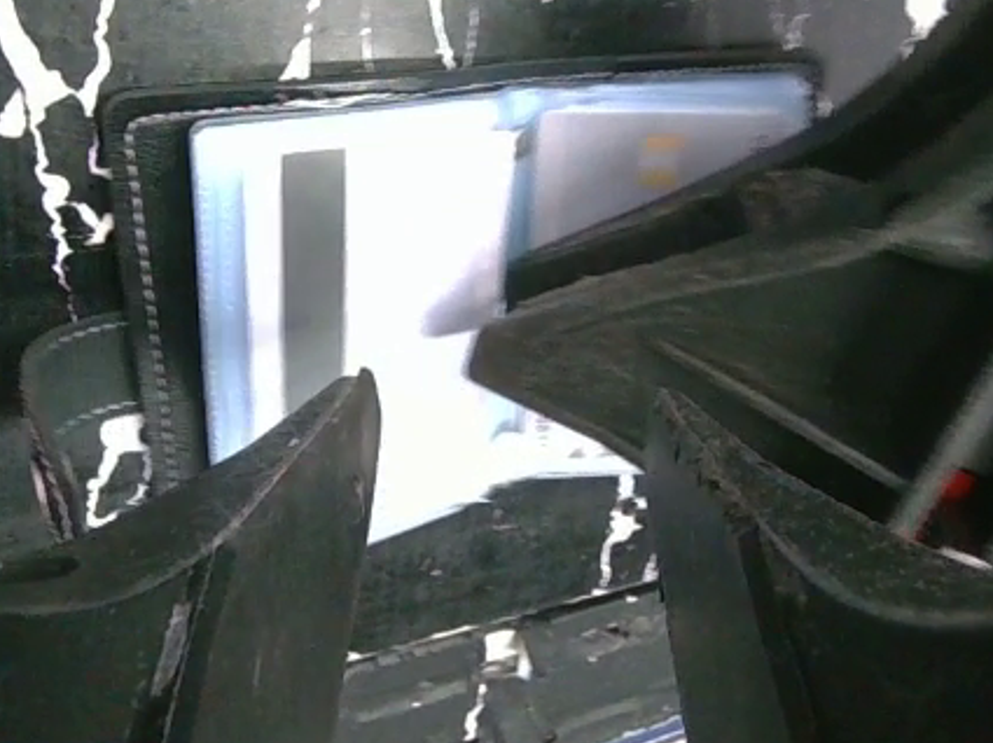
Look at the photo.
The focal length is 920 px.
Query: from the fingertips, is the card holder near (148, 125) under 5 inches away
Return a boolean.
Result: True
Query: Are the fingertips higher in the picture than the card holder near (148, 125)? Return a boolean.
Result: False
